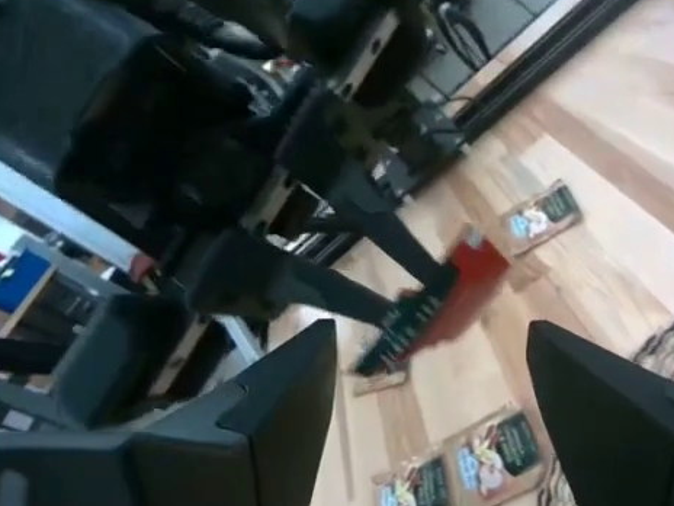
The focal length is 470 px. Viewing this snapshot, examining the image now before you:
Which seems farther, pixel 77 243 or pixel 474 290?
pixel 77 243

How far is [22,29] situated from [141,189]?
0.053 meters

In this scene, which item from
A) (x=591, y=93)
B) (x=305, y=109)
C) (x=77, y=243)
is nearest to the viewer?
(x=305, y=109)

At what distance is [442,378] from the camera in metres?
0.433

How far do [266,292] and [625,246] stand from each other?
1.093ft

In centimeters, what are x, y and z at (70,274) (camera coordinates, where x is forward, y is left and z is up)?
(379.0, 200.7, -16.1)

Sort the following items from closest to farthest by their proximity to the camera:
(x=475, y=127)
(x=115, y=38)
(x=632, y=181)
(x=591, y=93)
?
(x=115, y=38) < (x=632, y=181) < (x=591, y=93) < (x=475, y=127)

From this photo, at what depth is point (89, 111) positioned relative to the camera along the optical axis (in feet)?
0.406

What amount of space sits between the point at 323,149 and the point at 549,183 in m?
0.400

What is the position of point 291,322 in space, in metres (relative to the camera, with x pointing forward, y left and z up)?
(0.723, 0.067, -0.104)

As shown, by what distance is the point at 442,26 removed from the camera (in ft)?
4.633

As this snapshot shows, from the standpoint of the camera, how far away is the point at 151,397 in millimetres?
176

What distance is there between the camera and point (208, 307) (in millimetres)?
159

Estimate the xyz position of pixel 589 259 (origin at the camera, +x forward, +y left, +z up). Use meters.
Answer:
(0.386, -0.218, -0.006)

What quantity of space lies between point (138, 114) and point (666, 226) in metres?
0.381

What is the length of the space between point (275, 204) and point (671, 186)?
0.358 meters

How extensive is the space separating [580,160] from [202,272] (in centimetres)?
43.9

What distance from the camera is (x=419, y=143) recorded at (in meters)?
0.655

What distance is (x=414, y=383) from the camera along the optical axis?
0.456 metres

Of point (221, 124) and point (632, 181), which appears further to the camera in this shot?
point (632, 181)

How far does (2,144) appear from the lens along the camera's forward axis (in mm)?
128

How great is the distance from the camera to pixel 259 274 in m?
0.160

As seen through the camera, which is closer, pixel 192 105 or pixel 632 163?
pixel 192 105
